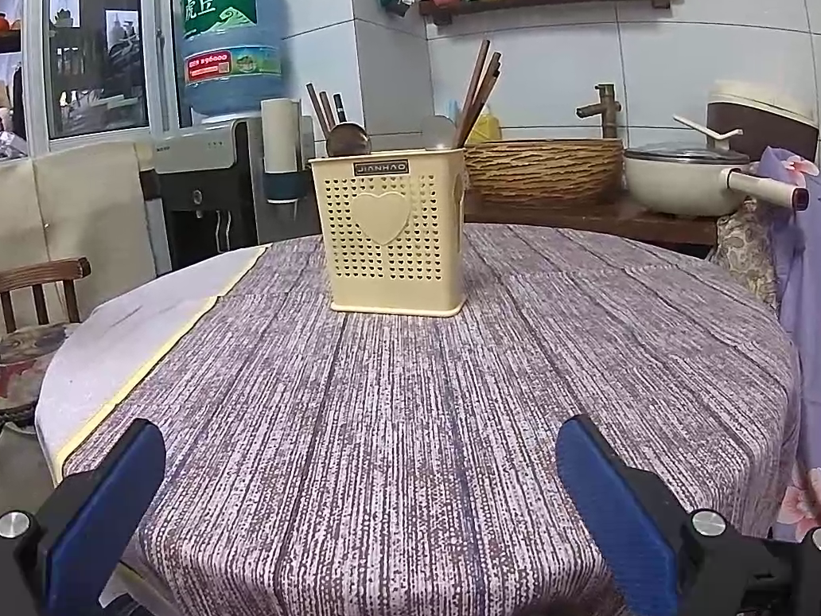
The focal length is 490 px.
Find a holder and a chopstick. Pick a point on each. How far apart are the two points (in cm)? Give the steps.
Holder: at (399, 237), depth ~ 45.6 cm
Chopstick: at (472, 89), depth ~ 43.8 cm
Offset in the image plane ~ 16.1 cm
Depth offset = 45.6 - 43.8 = 1.8 cm
Straight-line distance = sqrt(offset in the image plane**2 + depth offset**2) = sqrt(16.1**2 + 1.8**2) = 16.2 cm
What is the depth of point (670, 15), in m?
0.98
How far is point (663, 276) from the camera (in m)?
0.50
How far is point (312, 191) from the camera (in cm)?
111.1
